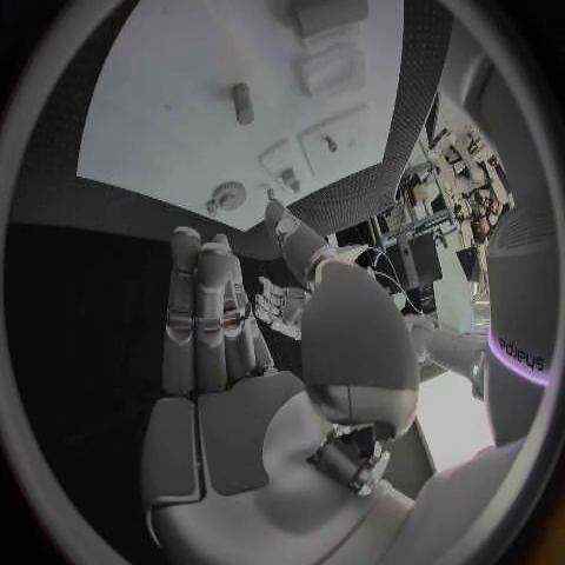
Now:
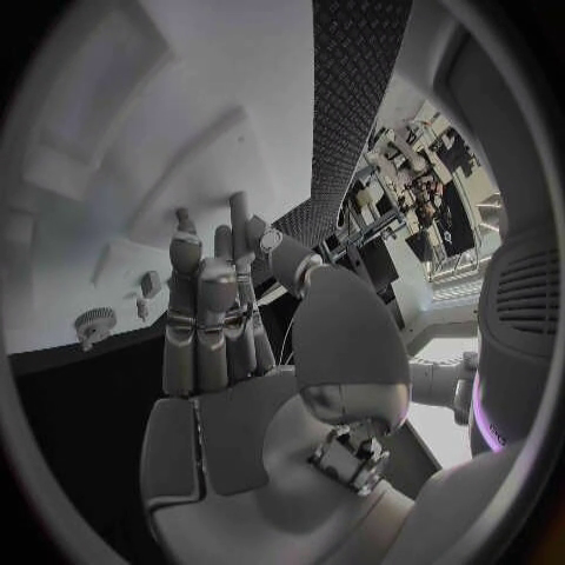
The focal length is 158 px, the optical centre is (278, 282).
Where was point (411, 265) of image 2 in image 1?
[457, 276]
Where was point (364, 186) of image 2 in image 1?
[421, 181]
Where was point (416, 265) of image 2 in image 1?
[462, 281]
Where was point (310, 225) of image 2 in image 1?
[374, 190]
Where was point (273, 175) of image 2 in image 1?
[367, 141]
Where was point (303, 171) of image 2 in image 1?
[381, 143]
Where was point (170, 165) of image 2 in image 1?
[334, 117]
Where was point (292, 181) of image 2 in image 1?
[374, 148]
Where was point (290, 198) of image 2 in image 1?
[370, 159]
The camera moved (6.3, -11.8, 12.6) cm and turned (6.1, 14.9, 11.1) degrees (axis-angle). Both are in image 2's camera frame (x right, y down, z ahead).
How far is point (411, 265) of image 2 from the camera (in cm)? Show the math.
In image 1: (457, 276)
Lens distortion: too large to triangulate
Estimated depth ~ 263.9 cm
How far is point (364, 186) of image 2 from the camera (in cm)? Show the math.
In image 1: (421, 181)
Lens distortion: too large to triangulate
Estimated depth ~ 114.7 cm
